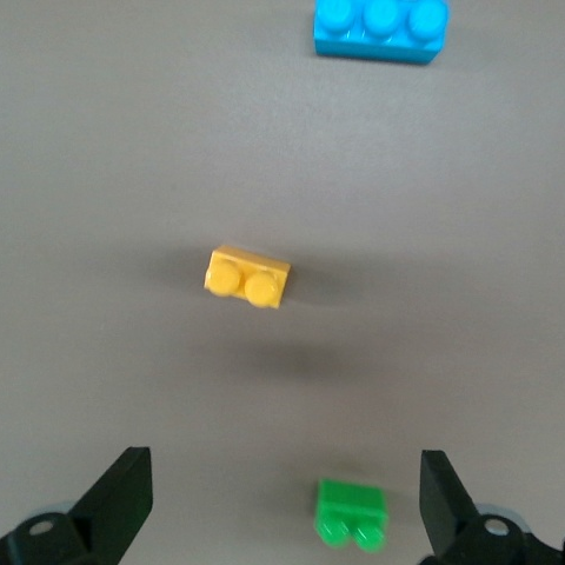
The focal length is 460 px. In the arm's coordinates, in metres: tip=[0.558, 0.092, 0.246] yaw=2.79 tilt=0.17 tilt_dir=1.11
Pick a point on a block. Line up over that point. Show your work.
Block: pixel (387, 30)
Going straight down, the gripper lands at: (309, 287)
Gap right in the picture ≈ 0.059 m
Gap up in the picture ≈ 0.195 m
Picture right, in the arm's axes = (cos(yaw), sin(yaw)) = (cos(2.79), sin(2.79)) = (-0.939, 0.344)
Picture up, in the arm's axes = (-sin(yaw), cos(yaw)) = (-0.344, -0.939)
Move = gap right · picture right + gap up · picture up = 0.059 · (-0.939, 0.344) + 0.195 · (-0.344, -0.939) = (-0.122, -0.163) m
New position = tip + move = (0.558, 0.092) + (-0.122, -0.163) = (0.436, -0.071) m
Length of the move = √((-0.122)² + (-0.163)²) = 0.204 m
Lined up already (within 0.02 m)? 0.204 ≥ 0.02, so no
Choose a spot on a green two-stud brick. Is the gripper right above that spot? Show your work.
Green two-stud brick: pixel (351, 511)
Going straight down, the gripper lands at: (309, 287)
Gap right in the picture ≈ 0.034 m
Gap up in the picture ≈ -0.201 m
Picture right, in the arm's axes = (cos(yaw), sin(yaw)) = (cos(2.79), sin(2.79)) = (-0.939, 0.344)
Picture up, in the arm's axes = (-sin(yaw), cos(yaw)) = (-0.344, -0.939)
Move = gap right · picture right + gap up · picture up = 0.034 · (-0.939, 0.344) + (-0.201) · (-0.344, -0.939) = (0.037, 0.200) m
New position = tip + move = (0.558, 0.092) + (0.037, 0.200) = (0.595, 0.292) m
Length of the move = √(0.037² + 0.200²) = 0.203 m
Lined up (within 0.02 m)? 0.203 ≥ 0.02, so no
